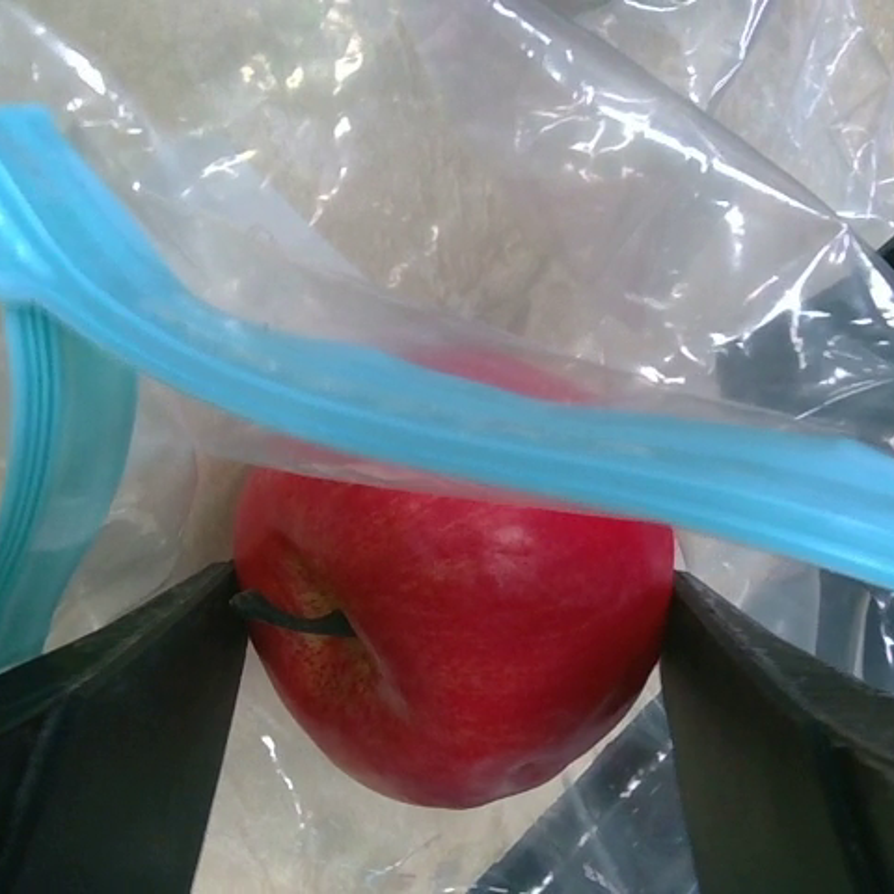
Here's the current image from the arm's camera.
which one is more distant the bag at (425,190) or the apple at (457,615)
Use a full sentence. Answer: Comparing the apple at (457,615) and the bag at (425,190), the more distant object is the bag.
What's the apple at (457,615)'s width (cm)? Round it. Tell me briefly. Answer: The apple at (457,615) measures 7 cm across.
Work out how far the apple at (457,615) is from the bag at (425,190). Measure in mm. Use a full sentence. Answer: The segment joining the apple at (457,615) and the bag at (425,190) has a length of 97 mm.
